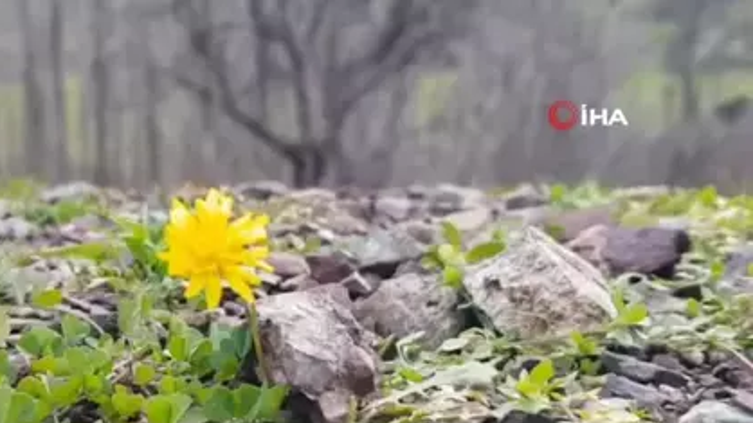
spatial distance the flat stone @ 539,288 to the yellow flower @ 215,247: 0.13 m
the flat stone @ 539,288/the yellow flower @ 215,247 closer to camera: the yellow flower
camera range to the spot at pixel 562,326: 0.54 m
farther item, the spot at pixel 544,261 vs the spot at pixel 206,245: the spot at pixel 544,261
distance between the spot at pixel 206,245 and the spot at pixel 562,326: 0.14 m
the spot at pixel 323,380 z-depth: 0.47 m
